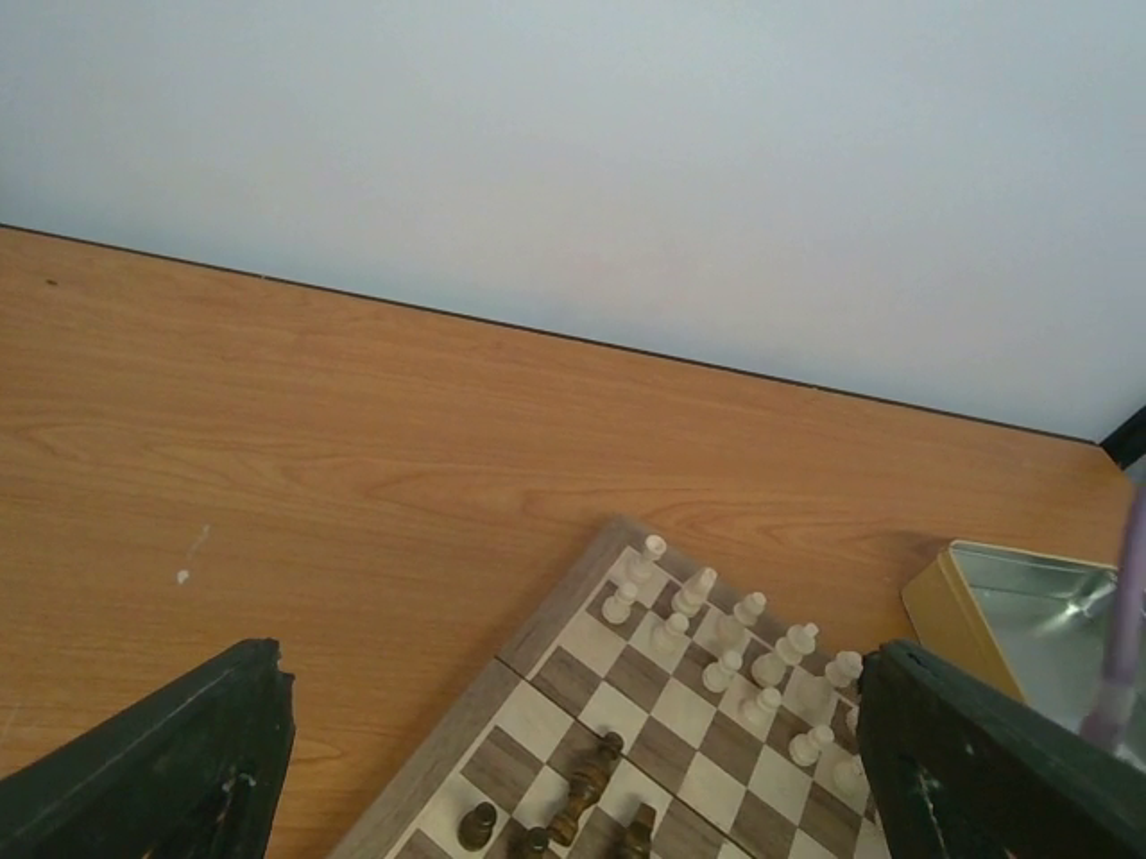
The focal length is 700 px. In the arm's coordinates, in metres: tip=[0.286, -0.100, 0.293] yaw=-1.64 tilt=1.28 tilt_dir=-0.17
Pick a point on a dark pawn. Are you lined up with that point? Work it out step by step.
Dark pawn: pixel (475, 827)
Going straight down, the gripper lands: below the picture
Error right in the picture ≈ 0.032 m
Error up in the picture ≈ 0.059 m
Picture right, in the arm's axes = (cos(yaw), sin(yaw)) = (cos(-1.64), sin(-1.64)) = (-0.069, -0.998)
Picture up, in the arm's axes = (-sin(yaw), cos(yaw)) = (0.998, -0.069)
Move = error right · picture right + error up · picture up = 0.032 · (-0.069, -0.998) + 0.059 · (0.998, -0.069) = (0.057, -0.036) m
Target = tip + move = (0.286, -0.100) + (0.057, -0.036) = (0.343, -0.136) m
Distance to move = √(0.057² + (-0.036)²) = 0.067 m
Lined up (within 0.02 m)? 0.067 ≥ 0.02, so no
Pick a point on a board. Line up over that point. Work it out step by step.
Board: pixel (575, 679)
Going straight down, the gripper lands: below the picture
Error right in the picture ≈ 0.081 m
Error up in the picture ≈ 0.144 m
Picture right, in the arm's axes = (cos(yaw), sin(yaw)) = (cos(-1.64), sin(-1.64)) = (-0.069, -0.998)
Picture up, in the arm's axes = (-sin(yaw), cos(yaw)) = (0.998, -0.069)
Move = error right · picture right + error up · picture up = 0.081 · (-0.069, -0.998) + 0.144 · (0.998, -0.069) = (0.138, -0.091) m
Target = tip + move = (0.286, -0.100) + (0.138, -0.091) = (0.424, -0.191) m
Distance to move = √(0.138² + (-0.091)²) = 0.165 m
Lined up before the move (within 0.02 m)? 0.165 ≥ 0.02, so no
